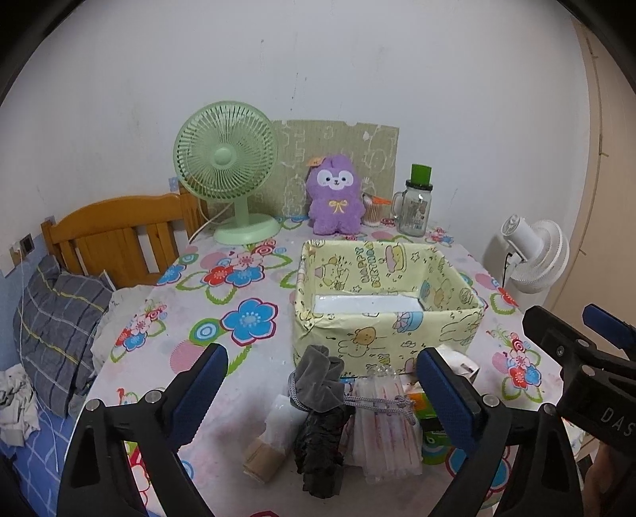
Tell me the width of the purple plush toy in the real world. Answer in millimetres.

124 millimetres

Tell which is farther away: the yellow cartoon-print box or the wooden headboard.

the wooden headboard

